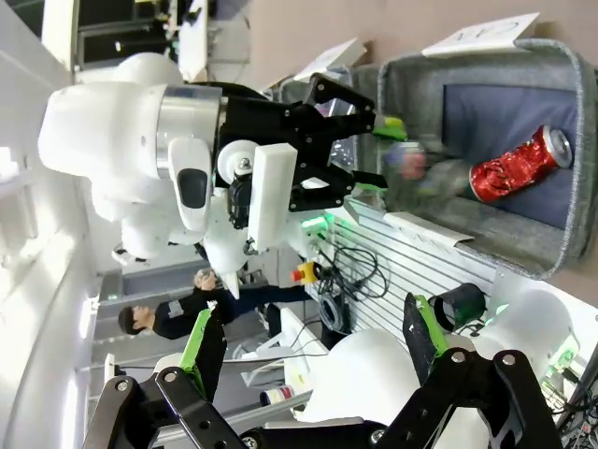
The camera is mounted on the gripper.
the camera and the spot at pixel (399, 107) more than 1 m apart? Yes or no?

no

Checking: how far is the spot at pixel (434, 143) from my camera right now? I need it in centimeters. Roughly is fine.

46 cm

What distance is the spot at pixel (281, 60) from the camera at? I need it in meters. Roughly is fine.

0.90 m

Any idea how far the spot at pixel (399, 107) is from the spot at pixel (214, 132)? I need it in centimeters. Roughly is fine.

31 cm

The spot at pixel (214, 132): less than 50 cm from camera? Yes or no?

yes

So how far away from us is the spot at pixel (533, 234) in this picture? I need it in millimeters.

336 mm

